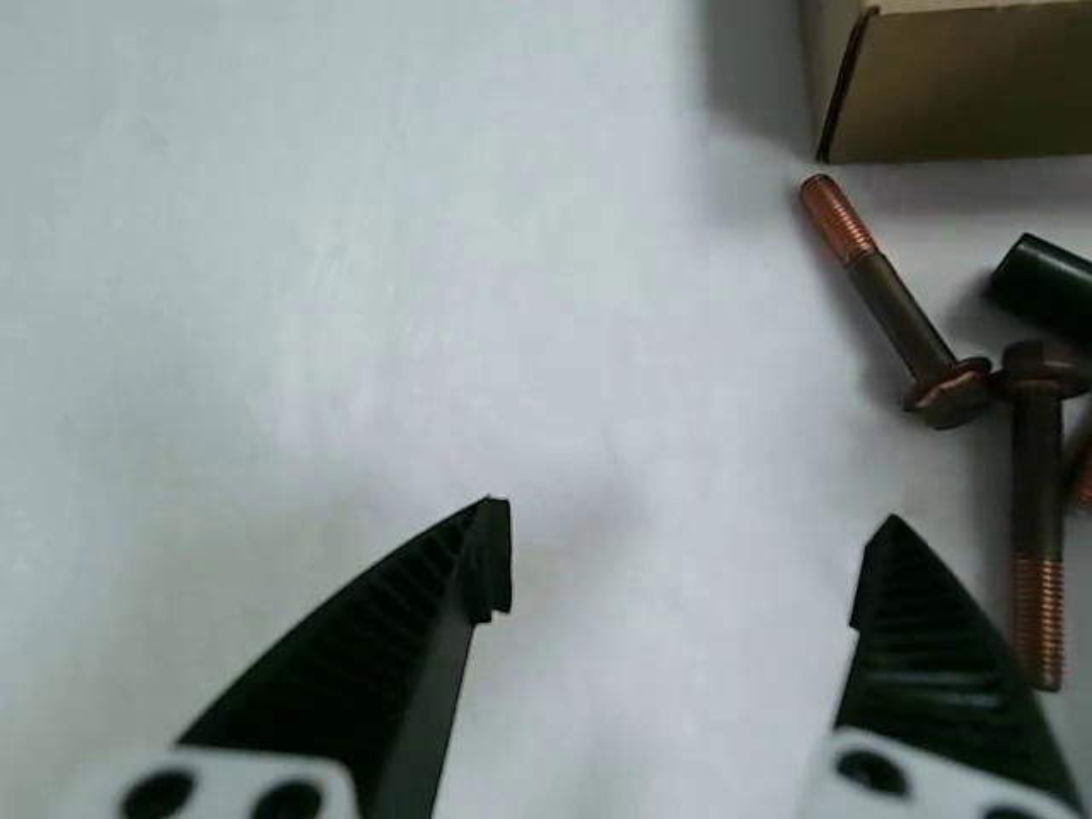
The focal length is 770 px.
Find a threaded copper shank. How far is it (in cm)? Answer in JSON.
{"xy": [836, 220], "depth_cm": 20.0}
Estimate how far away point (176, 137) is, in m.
0.258
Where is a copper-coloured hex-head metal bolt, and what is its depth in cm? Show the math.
Position in the image: (1036, 376)
Edge pixels: (1040, 342), (1040, 688)
Size in pixels = 688 - 342 = 346 px
Physical size: about 7.4 cm
Depth = focal length * physical size / size in pixels = 770 * 7.4 / 346 = 16.5 cm
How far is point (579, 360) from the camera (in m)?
0.205
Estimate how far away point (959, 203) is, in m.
0.207
